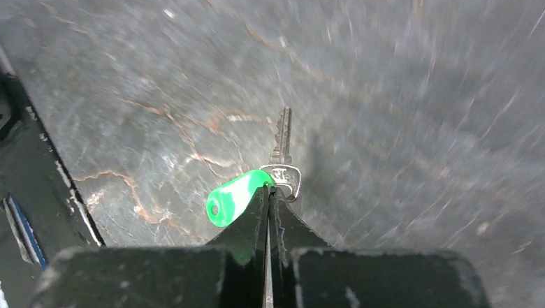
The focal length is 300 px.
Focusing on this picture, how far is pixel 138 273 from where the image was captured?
0.103 ft

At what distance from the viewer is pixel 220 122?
0.730 ft

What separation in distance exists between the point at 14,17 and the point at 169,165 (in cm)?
25.3

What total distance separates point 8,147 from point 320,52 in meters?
0.306

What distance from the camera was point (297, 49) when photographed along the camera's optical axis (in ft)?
0.687

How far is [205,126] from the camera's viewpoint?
0.742 feet

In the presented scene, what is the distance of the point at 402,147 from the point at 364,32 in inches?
3.08

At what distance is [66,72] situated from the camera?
280mm

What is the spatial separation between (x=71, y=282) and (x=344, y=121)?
0.590ft

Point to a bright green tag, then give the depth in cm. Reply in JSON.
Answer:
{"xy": [236, 194], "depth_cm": 16.1}

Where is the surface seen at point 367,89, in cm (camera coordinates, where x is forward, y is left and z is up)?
(19.1, -6.0, 4.1)

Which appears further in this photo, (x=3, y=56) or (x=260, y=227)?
(x=3, y=56)

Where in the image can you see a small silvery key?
(282, 148)

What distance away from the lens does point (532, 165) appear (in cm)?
16.0

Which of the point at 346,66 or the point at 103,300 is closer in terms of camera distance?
the point at 103,300

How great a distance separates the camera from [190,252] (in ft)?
0.108

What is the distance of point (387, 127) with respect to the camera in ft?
0.608

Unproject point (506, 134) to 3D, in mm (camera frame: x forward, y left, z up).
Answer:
(165, -129, 11)

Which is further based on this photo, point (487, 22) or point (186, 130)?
point (186, 130)
